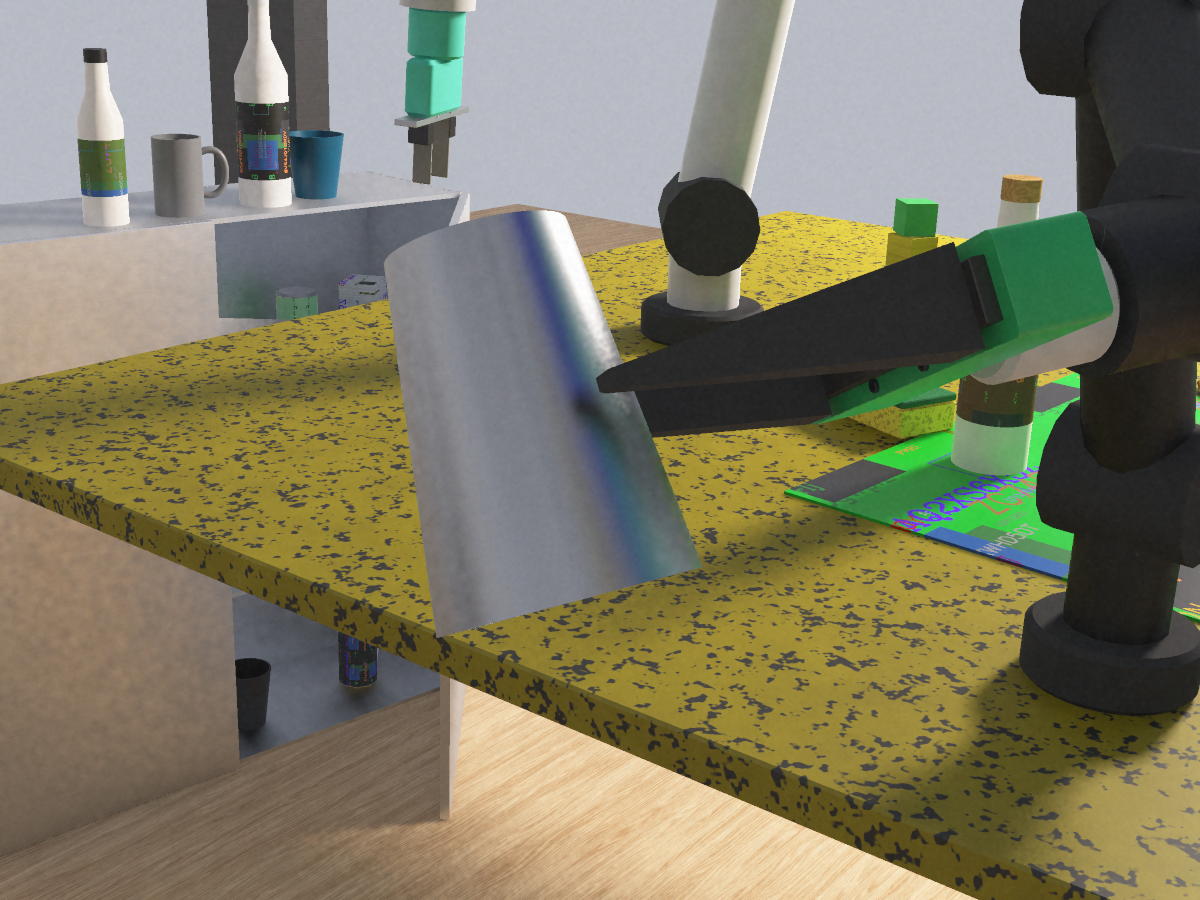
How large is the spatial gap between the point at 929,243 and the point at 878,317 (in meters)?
1.22

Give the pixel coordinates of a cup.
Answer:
(522, 426)

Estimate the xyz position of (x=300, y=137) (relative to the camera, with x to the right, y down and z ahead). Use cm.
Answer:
(-44.7, -46.6, 230.3)

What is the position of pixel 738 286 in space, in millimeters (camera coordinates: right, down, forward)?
(143, -169, 1598)

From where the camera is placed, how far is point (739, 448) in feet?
4.19

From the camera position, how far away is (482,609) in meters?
0.43

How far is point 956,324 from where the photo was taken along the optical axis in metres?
0.45

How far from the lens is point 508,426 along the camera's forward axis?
43.6cm

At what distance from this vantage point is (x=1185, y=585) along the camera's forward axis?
3.368 feet

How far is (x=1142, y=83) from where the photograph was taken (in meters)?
0.63

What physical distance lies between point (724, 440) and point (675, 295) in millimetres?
336

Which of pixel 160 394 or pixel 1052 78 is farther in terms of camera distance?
pixel 160 394

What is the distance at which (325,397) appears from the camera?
1.37m

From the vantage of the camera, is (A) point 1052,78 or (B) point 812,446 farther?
(B) point 812,446

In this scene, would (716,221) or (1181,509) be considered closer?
(1181,509)

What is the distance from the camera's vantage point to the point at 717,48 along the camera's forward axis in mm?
1513

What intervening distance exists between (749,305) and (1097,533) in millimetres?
796

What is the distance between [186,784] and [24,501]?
0.55 metres
